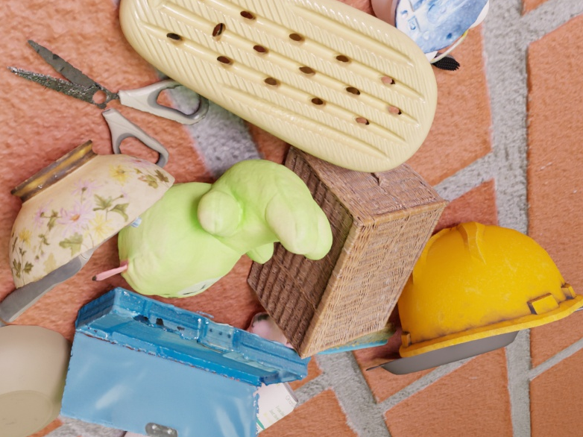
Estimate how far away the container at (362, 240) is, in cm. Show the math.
Edges: (368, 172), (310, 355)
Real span ≈ 19.0 cm
Span in pixels = sqrt((368 - 310)^2 + (355 - 172)^2) = 192 px
Focal length ≈ 680 px
Distance from the camera = focal length * real span / span in pixels = 680 * 19.0 / 192 = 67.3 cm
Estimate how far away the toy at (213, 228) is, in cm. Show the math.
Edges: (94, 279), (325, 213)
Real span ≈ 20.4 cm
Span in pixels = sqrt((325 - 94)^2 + (279 - 213)^2) = 240 px
Distance from the camera = focal length * real span / span in pixels = 680 * 20.4 / 240 = 57.8 cm
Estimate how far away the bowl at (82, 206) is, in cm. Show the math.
Edges: (14, 282), (174, 178)
Real span ≈ 14.5 cm
Span in pixels = sqrt((174 - 14)^2 + (282 - 178)^2) = 191 px
Distance from the camera = focal length * real span / span in pixels = 680 * 14.5 / 191 = 51.6 cm
